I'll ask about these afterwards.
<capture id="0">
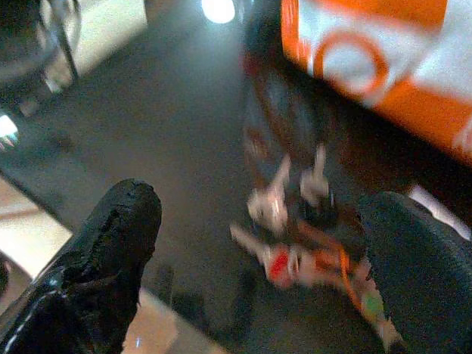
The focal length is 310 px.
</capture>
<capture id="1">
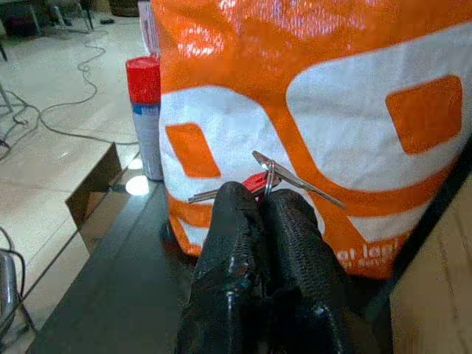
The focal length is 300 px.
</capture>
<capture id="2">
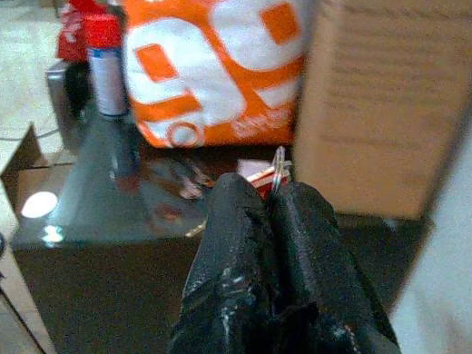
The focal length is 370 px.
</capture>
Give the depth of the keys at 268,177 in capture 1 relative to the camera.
The keys at 268,177 in capture 1 is at a depth of 0.10 meters.
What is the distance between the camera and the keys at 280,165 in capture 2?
The camera sees the keys at 280,165 in capture 2 at a depth of 0.11 meters.
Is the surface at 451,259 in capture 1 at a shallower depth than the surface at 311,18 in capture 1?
no
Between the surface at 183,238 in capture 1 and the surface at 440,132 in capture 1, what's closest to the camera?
Out of the surface at 183,238 in capture 1 and the surface at 440,132 in capture 1, closest to the camera is the surface at 440,132 in capture 1.
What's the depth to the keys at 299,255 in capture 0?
By my estimate, the keys at 299,255 in capture 0 is 0.19 meters from the camera.
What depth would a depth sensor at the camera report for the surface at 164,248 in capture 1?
The surface at 164,248 in capture 1 sits 0.39 meters from the camera.
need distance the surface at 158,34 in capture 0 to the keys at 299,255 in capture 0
The Euclidean distance from the surface at 158,34 in capture 0 to the keys at 299,255 in capture 0 measures 0.21 meters.
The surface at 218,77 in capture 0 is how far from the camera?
Along the camera's viewing axis, the surface at 218,77 in capture 0 is 0.24 meters out.
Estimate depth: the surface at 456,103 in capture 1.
The camera is separated from the surface at 456,103 in capture 1 by 0.22 meters.
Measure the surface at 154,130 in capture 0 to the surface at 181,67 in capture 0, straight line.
The vector from the surface at 154,130 in capture 0 to the surface at 181,67 in capture 0 has a length of 0.06 meters.
